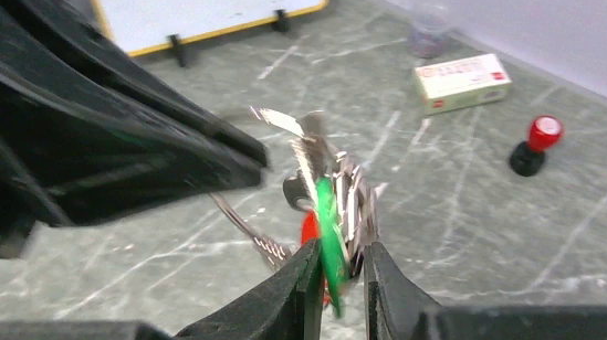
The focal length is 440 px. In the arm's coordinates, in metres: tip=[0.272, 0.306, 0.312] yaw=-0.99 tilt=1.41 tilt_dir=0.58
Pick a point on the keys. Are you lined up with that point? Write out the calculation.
Keys: pixel (332, 211)
Going straight down, the gripper lands at: (353, 245)
Gap right in the image: about -0.007 m
Gap up in the image: about 0.009 m
Image right, in the arm's axes = (cos(yaw), sin(yaw)) = (cos(-0.99), sin(-0.99)) = (0.549, -0.836)
Image up, in the arm's axes = (-sin(yaw), cos(yaw)) = (0.836, 0.549)
Move = gap right * image right + gap up * image up = -0.007 * (0.549, -0.836) + 0.009 * (0.836, 0.549) = (0.004, 0.011) m
Target = tip + move = (0.272, 0.306) + (0.004, 0.011) = (0.276, 0.317) m
Distance to move = sqrt(0.004^2 + 0.011^2) = 0.012 m
Lined up (within 0.02 m)? 0.012 < 0.02, so yes
